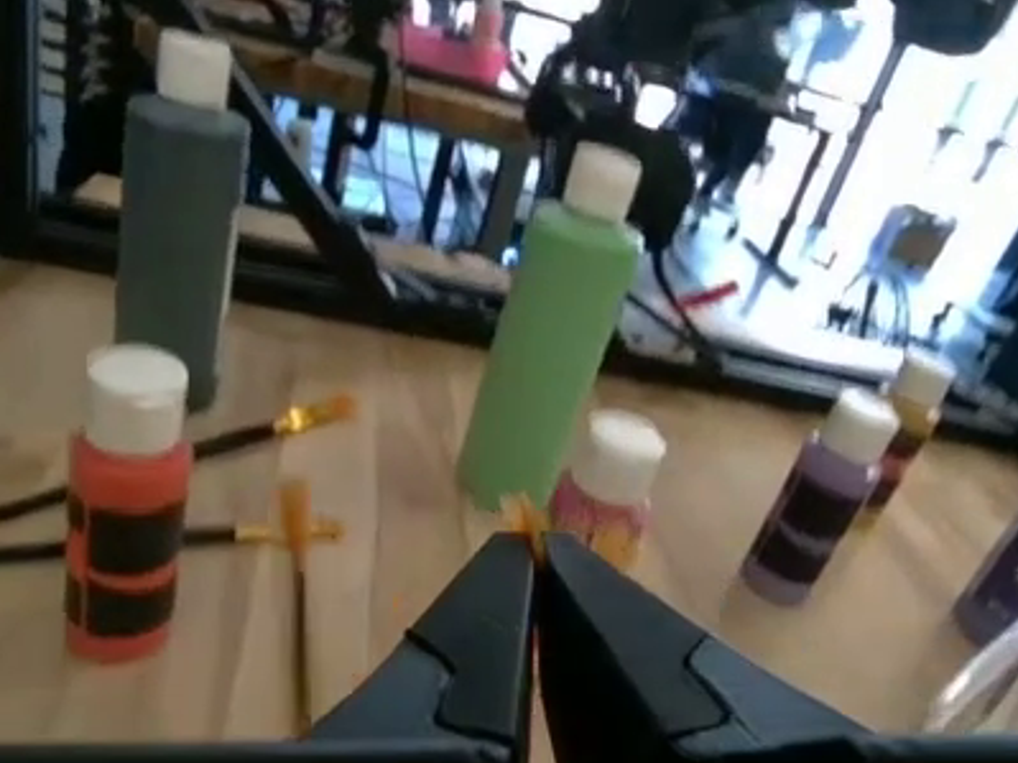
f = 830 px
Q: open gripper how much for the green bottle at (580, 251)? Tell me briefly.
A: roughly 4.7 cm
Q: How long is the green bottle at (580, 251), measured along its longest visible side? Tell me briefly.
A: around 15.6 cm
